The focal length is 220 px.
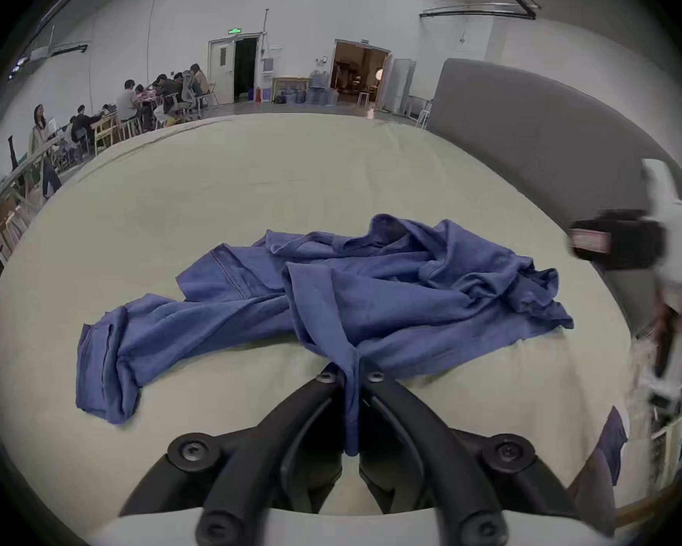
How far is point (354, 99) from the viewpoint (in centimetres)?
574.6

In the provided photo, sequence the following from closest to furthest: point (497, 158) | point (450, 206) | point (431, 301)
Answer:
point (431, 301), point (450, 206), point (497, 158)

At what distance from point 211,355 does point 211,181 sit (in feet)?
1.106

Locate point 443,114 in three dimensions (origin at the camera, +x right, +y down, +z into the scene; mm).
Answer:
(565, -879, 910)

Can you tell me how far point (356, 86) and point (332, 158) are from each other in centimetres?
775.7

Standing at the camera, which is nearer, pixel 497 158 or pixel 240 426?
pixel 240 426

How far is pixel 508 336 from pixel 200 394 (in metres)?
0.311

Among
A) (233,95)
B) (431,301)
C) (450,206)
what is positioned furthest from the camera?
(233,95)

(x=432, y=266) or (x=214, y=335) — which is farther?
(x=432, y=266)

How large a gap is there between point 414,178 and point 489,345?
395 millimetres

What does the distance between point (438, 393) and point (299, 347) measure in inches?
4.98

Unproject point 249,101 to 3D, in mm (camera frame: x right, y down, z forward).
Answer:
(-2695, -4885, 4634)

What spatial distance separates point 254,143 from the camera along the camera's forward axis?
0.499 meters

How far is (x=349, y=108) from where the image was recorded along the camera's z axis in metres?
4.757

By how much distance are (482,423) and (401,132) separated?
41.16 inches

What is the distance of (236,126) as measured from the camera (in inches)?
25.76

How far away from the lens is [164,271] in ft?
0.673

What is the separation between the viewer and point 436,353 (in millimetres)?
145

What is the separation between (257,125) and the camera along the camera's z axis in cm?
66.6

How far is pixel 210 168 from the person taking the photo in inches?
15.06

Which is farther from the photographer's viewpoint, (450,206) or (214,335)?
(450,206)

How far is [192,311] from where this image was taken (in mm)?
137

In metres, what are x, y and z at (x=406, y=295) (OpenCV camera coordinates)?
(0.050, 0.017, 0.162)
